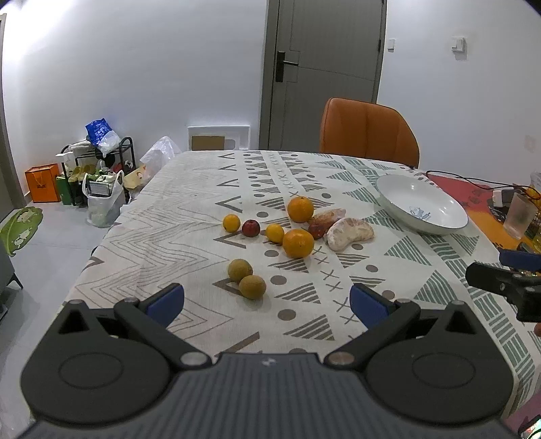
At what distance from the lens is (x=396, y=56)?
1292 mm

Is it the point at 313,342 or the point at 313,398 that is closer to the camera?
the point at 313,398

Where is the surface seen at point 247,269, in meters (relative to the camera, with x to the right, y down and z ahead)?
(-0.023, 0.048, 0.269)

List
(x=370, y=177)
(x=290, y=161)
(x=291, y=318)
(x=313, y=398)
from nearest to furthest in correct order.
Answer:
(x=313, y=398), (x=291, y=318), (x=370, y=177), (x=290, y=161)

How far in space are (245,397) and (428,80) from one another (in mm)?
1624

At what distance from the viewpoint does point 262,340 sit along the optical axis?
0.21m

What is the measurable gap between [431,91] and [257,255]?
1.43 m

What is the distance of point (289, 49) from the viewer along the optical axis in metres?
1.44

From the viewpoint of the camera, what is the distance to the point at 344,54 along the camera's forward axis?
146.4cm

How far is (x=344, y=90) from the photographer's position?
5.320ft

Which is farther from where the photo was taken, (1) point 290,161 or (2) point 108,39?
(2) point 108,39

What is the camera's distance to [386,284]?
11.09 inches

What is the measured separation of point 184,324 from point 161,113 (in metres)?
1.81

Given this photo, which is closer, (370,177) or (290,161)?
(370,177)

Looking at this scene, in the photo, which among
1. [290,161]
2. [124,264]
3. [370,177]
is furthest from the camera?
[290,161]

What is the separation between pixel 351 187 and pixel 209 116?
1495 millimetres

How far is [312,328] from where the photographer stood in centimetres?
22.9

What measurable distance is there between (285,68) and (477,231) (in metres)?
1.62

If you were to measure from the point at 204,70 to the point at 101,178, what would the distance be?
3.409 feet

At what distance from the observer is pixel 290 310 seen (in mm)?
248

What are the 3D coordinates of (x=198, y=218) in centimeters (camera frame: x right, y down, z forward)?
(-10.6, -1.1, 37.0)

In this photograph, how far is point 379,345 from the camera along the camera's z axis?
0.210 feet

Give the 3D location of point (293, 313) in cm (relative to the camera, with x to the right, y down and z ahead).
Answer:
(2.6, 8.9, 24.5)
